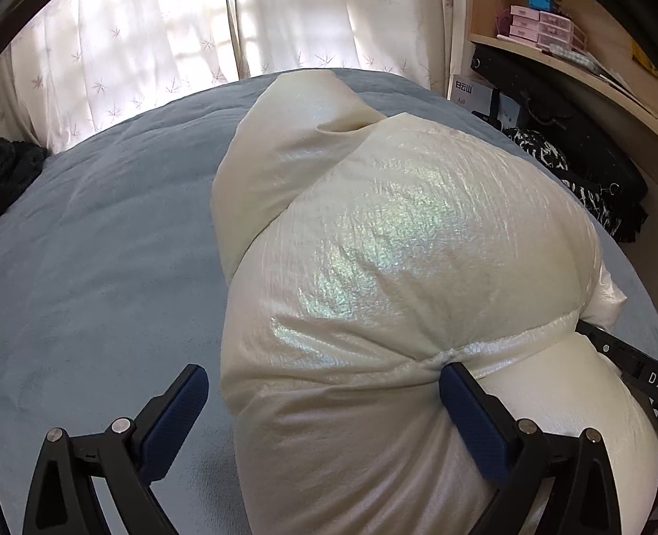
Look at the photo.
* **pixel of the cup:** No cup visible.
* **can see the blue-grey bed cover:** Yep.
